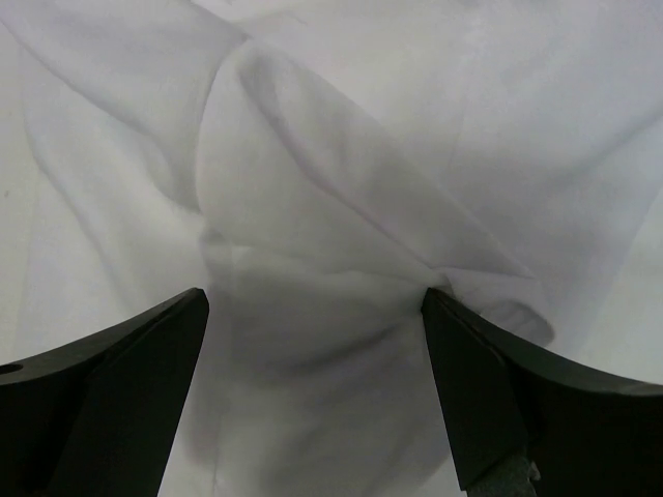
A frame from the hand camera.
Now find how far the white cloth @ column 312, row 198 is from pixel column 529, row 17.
Around 9.1 centimeters.

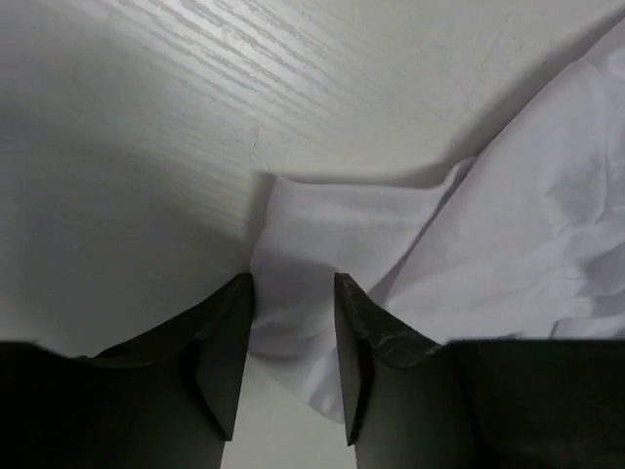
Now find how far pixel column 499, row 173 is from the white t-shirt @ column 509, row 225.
Around 2.4 centimeters.

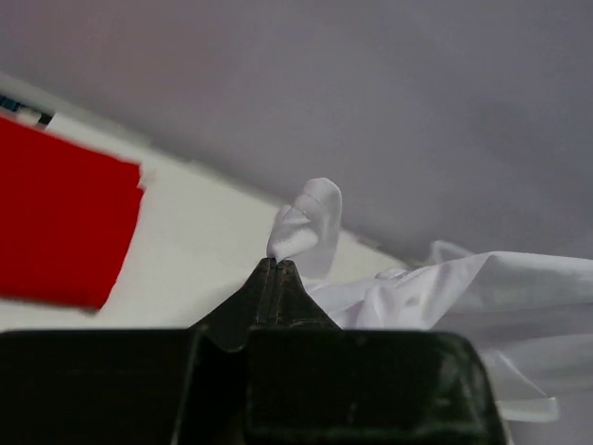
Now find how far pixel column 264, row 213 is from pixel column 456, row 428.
Around 66.8 centimeters.

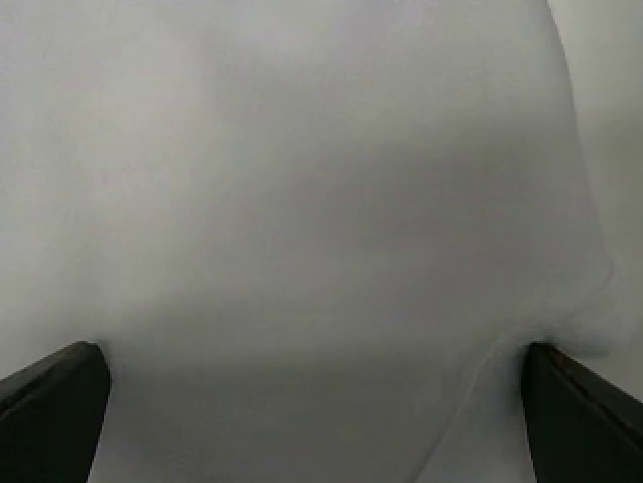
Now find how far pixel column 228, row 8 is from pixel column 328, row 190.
Around 3.7 centimeters.

